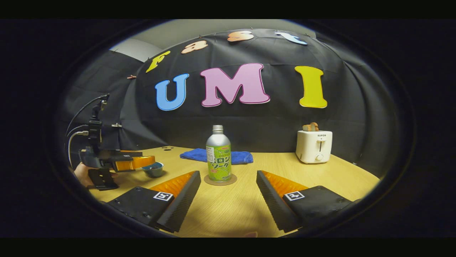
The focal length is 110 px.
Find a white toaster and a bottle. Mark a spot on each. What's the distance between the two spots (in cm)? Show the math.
White toaster: pixel (314, 144), depth: about 34.8 cm
Bottle: pixel (217, 144), depth: about 28.3 cm
Offset across the image: about 36.4 cm
Depth offset = 34.8 - 28.3 = 6.5 cm
Total distance = sqrt(offset across the image^2 + depth offset^2) = sqrt(36.4^2 + 6.5^2) = 37.0 cm
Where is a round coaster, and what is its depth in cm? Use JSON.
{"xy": [233, 179], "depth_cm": 32.3}
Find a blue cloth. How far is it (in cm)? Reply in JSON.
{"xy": [241, 157], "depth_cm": 50.3}
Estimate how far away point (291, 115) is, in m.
0.51
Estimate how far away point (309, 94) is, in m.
0.46
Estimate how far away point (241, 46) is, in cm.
48.8
